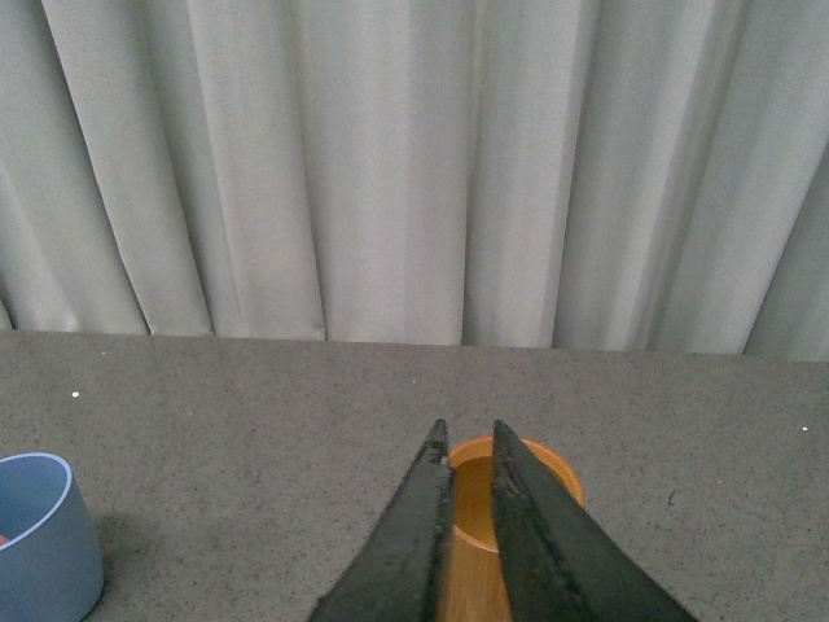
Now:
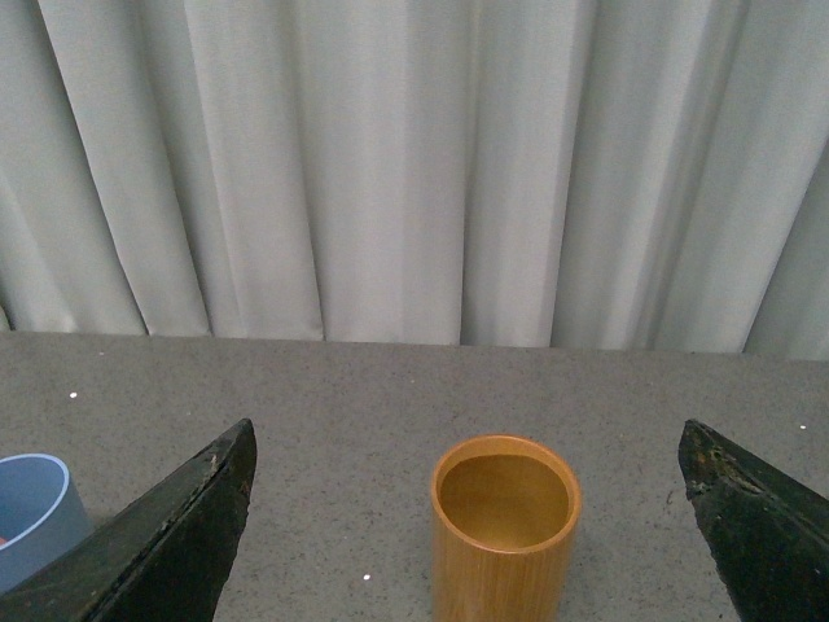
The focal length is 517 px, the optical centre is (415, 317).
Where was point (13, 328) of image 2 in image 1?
[15, 327]
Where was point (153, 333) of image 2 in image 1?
[155, 333]
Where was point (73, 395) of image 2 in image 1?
[75, 395]
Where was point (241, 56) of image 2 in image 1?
[244, 56]
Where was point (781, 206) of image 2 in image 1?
[784, 208]
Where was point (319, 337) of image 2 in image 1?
[321, 337]
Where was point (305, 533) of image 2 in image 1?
[306, 533]
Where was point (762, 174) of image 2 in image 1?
[764, 175]
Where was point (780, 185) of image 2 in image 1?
[782, 187]
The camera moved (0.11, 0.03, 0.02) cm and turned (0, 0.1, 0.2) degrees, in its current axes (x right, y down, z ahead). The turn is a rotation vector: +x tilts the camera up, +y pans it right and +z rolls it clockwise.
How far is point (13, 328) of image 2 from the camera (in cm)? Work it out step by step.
In image 1: (15, 327)
Lens distortion: small
With the camera's turn undone = (15, 327) rotated by (0, -0.1, -0.2) degrees = (14, 328)
Disparity in x = 14 − 13 = 1 px, too small to triangulate
Depth by eye ≈ 68.9 cm
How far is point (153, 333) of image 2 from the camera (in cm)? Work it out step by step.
In image 1: (155, 333)
Lens distortion: small
With the camera's turn undone = (155, 333) rotated by (0, -0.1, -0.2) degrees = (154, 334)
Disparity in x = 154 − 153 = 1 px, too small to triangulate
Depth by eye ≈ 65.0 cm
